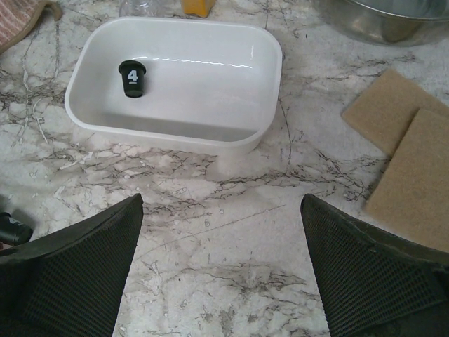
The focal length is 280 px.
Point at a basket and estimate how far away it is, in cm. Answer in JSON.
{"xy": [266, 57], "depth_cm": 34.2}
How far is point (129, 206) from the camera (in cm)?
12.7
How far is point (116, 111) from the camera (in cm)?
37.9
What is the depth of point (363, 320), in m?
0.084
